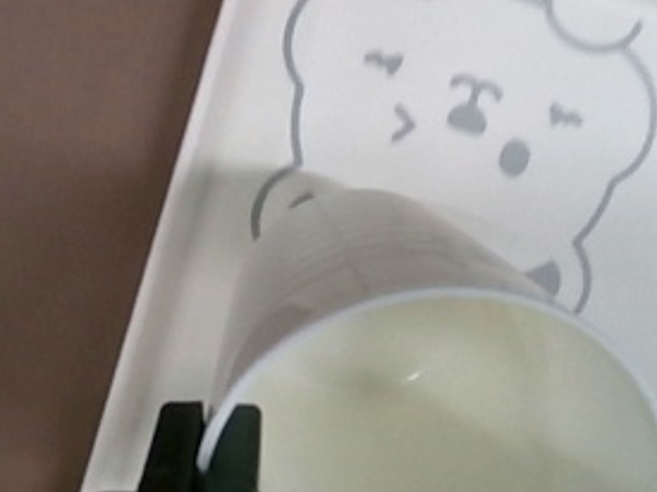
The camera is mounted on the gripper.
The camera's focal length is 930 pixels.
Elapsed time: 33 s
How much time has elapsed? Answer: 33 s
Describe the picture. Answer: A gripper's dark fingers hold the rim of a pale cup over a white tray-like surface with a grey cartoon animal drawing, next to a brown area.
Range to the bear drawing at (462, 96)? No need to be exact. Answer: roughly 237 millimeters
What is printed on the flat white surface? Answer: A grey cartoon animal face
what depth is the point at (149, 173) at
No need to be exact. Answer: roughly 228 millimeters
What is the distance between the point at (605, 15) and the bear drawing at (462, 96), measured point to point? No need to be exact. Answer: roughly 44 millimeters
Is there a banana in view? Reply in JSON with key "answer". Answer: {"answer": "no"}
